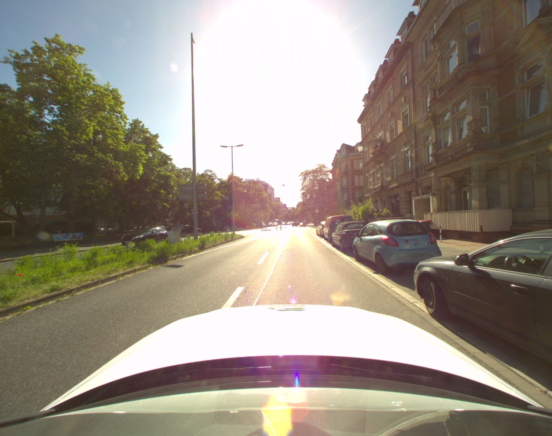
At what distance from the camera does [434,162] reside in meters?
13.6

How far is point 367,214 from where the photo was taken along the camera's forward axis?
21.2 meters

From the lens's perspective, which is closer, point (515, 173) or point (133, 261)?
point (133, 261)

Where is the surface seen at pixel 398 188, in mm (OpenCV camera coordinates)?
(11863, -2752, 21130)

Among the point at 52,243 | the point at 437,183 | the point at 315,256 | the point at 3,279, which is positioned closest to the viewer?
the point at 3,279

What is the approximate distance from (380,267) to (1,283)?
8.75 meters

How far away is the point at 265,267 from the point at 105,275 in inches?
176

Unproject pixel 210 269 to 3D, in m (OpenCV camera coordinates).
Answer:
(-2.15, 1.69, 7.40)

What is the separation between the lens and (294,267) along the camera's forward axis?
7.36 meters

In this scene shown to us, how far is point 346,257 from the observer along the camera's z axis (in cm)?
928

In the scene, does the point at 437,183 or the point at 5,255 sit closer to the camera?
the point at 437,183

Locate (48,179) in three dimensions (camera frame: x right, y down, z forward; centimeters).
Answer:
(-1965, -322, 2005)

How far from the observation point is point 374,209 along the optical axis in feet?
78.8

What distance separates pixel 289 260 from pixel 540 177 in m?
10.6

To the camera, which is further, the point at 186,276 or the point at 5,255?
the point at 5,255

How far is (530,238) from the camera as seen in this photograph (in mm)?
2201

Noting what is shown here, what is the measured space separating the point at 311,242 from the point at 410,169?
11.4 metres

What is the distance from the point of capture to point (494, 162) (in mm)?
10248

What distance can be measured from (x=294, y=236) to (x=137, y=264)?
647 inches

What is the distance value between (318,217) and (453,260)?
201 ft

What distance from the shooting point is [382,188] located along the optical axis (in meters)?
23.6

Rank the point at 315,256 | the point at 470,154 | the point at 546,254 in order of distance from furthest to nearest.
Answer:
the point at 470,154 → the point at 315,256 → the point at 546,254

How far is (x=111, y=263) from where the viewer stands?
6.75 m
